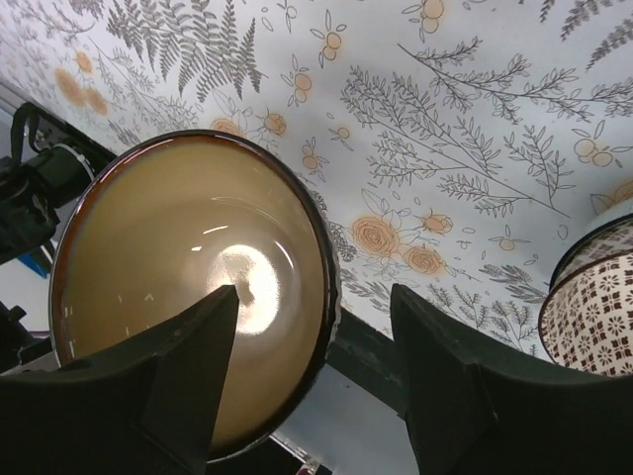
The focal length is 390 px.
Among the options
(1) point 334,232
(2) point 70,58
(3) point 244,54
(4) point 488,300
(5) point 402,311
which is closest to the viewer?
(5) point 402,311

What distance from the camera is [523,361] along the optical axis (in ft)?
0.245

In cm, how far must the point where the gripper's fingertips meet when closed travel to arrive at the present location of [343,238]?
18.5

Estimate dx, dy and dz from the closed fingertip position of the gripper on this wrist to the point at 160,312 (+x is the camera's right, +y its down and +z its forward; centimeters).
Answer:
(-6.6, 1.1, 1.7)

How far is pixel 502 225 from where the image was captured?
247 millimetres

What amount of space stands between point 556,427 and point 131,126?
429mm

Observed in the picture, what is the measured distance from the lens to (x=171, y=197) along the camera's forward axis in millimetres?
155

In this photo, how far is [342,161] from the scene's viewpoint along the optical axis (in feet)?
0.926

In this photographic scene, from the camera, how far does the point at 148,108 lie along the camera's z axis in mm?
358

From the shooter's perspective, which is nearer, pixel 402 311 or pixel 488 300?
pixel 402 311

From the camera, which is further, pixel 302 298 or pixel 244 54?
pixel 244 54

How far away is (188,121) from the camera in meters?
0.341

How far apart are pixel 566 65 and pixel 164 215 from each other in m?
0.195

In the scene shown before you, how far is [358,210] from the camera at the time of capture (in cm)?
30.3

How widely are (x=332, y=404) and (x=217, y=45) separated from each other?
0.471 metres

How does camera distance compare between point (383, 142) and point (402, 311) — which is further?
point (383, 142)

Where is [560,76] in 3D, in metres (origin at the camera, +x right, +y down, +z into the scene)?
(0.117, -0.079, 0.184)

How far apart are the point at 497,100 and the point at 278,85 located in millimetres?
143

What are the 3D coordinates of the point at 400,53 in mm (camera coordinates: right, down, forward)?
(46, -105, 216)

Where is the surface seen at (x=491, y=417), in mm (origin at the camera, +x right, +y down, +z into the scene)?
(27, 28, 61)

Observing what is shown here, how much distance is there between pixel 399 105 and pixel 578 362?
0.166m

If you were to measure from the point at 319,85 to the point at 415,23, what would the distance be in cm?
7.3

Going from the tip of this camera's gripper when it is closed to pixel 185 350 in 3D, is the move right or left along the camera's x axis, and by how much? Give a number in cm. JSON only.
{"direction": "left", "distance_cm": 2.9}

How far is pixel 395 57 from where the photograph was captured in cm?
21.9

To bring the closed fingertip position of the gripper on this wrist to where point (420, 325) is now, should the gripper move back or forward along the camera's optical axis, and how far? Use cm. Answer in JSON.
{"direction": "back", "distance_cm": 4.9}

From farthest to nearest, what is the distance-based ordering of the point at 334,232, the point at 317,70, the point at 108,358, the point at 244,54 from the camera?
the point at 334,232 > the point at 244,54 > the point at 317,70 > the point at 108,358

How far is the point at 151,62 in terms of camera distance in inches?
12.61
